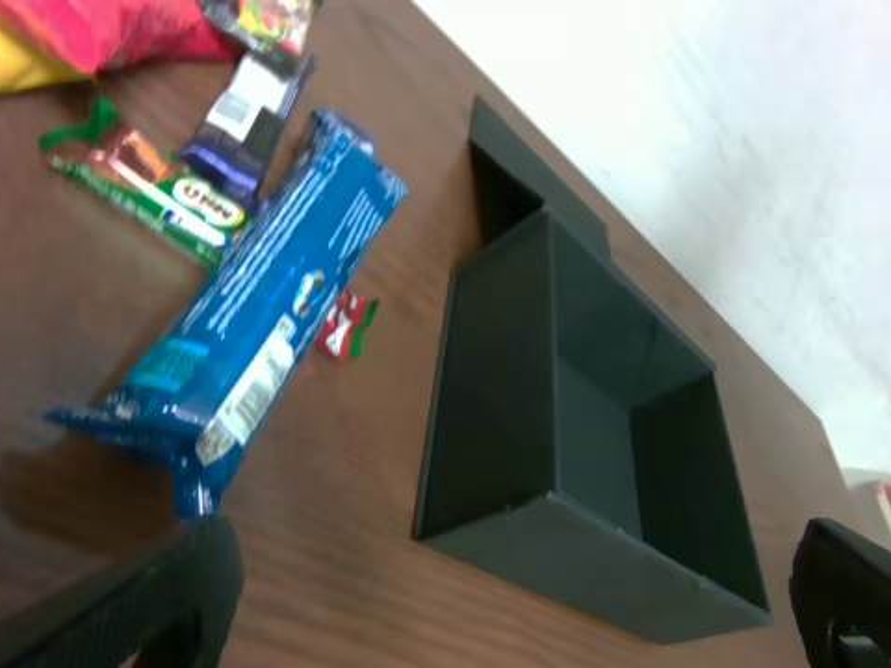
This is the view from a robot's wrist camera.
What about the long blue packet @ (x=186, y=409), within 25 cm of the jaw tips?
Yes

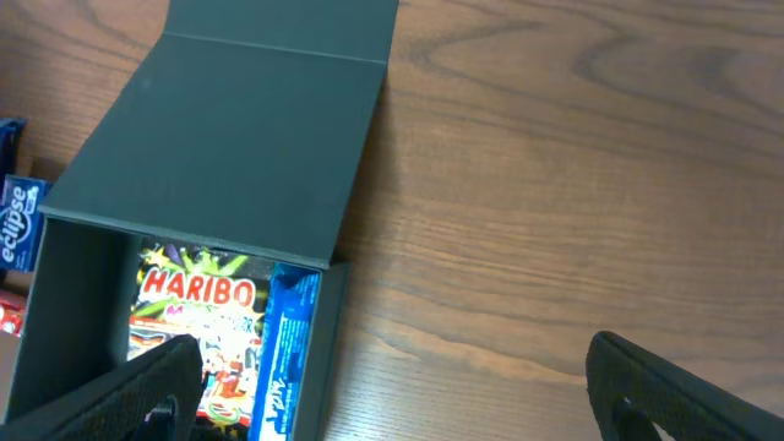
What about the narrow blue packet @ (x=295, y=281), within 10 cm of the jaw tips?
No

